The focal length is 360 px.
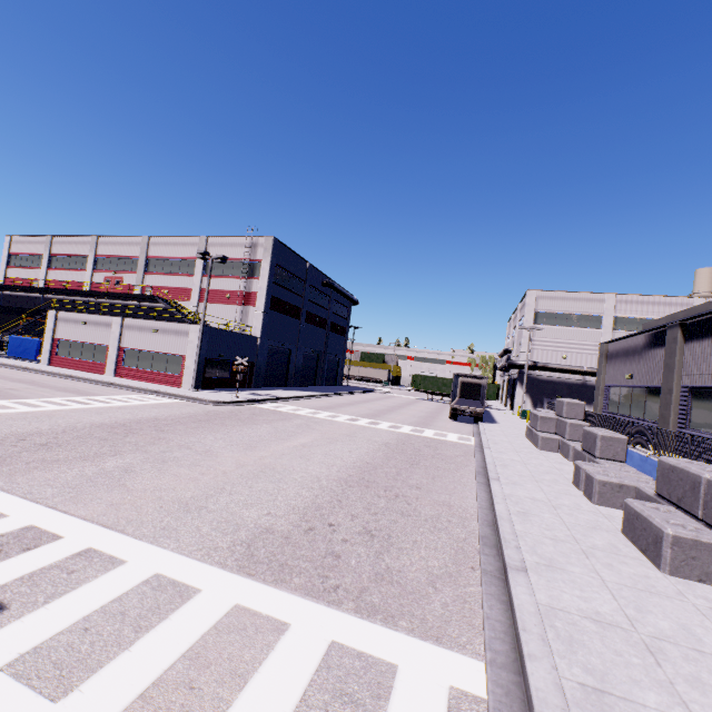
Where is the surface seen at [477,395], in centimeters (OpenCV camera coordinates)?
(1470, 477, 4297)

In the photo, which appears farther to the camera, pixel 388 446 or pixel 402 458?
pixel 388 446

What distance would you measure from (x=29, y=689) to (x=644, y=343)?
2154cm

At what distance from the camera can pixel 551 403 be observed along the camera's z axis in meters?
27.3

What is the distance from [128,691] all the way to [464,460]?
13928 millimetres

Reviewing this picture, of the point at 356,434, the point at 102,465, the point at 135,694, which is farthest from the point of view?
the point at 356,434

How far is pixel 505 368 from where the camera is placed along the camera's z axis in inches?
1836

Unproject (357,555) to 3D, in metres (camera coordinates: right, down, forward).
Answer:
(0.03, 3.62, 6.45)

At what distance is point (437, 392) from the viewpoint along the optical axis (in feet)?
165

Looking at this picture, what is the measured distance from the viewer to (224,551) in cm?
605

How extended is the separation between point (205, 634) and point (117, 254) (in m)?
47.8

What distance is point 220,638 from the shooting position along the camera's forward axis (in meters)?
4.21

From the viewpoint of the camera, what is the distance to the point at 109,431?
12.9 metres

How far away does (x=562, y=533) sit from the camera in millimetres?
7980

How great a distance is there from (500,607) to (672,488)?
6154 millimetres

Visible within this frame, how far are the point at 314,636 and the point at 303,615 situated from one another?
0.39m

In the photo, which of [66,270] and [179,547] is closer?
[179,547]

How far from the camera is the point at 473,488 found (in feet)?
37.4

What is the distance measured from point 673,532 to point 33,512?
1188 cm

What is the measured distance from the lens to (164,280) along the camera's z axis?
38.9 metres

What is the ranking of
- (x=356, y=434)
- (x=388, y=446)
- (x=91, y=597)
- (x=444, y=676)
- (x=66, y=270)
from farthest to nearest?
(x=66, y=270)
(x=356, y=434)
(x=388, y=446)
(x=91, y=597)
(x=444, y=676)

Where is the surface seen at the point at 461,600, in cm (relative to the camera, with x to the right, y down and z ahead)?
(163, 379, 552)

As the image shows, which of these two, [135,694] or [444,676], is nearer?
[135,694]
